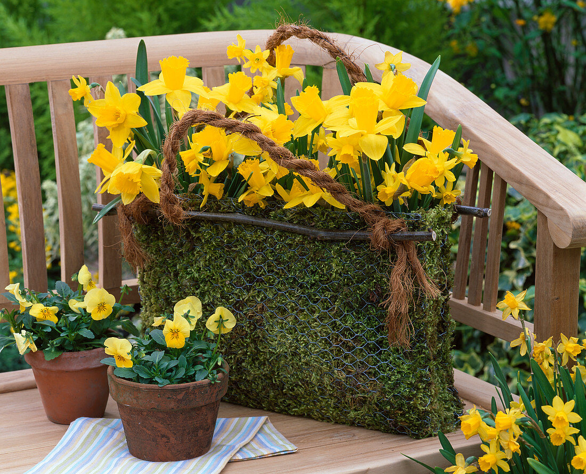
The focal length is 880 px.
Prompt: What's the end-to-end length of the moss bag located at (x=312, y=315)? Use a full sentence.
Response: Measured along its longest side, the moss bag located at (x=312, y=315) is about 0.404 m.

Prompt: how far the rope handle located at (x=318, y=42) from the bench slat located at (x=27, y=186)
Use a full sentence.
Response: The rope handle located at (x=318, y=42) and the bench slat located at (x=27, y=186) are 0.413 m apart.

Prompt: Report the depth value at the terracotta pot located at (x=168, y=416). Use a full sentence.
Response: The scene depth at the terracotta pot located at (x=168, y=416) is 0.888 m.

